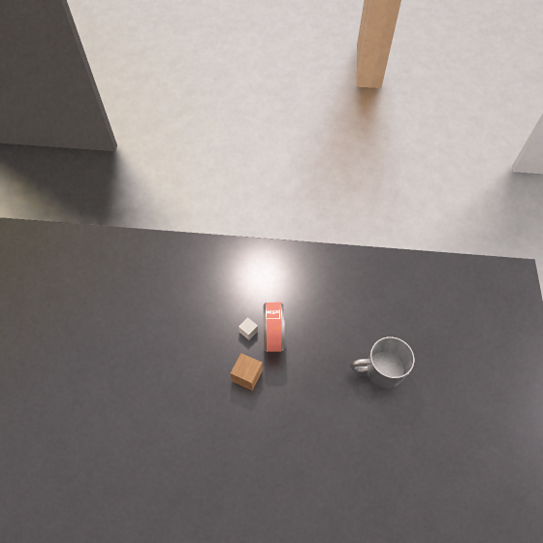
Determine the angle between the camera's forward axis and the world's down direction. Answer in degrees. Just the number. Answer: 30
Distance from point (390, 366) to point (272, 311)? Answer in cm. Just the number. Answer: 22.8
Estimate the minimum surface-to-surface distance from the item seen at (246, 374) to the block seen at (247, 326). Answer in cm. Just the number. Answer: 4.2
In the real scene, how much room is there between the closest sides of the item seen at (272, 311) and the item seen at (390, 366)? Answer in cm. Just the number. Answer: 11.4
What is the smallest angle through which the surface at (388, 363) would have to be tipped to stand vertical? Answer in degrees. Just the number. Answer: 90
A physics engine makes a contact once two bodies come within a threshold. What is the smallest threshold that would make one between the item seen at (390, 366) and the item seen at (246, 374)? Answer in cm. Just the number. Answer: 14.8
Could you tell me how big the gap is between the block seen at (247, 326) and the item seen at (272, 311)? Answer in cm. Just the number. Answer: 1.0
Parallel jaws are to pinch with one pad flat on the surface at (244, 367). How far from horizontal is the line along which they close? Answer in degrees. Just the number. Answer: 90
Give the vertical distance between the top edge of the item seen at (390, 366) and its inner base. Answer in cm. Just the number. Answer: 5.5
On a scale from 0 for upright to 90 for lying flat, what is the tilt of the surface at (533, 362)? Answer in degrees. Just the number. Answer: 90
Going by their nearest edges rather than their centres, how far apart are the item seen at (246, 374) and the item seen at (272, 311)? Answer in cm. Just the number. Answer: 2.2
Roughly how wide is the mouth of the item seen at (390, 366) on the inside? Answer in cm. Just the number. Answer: 6.8
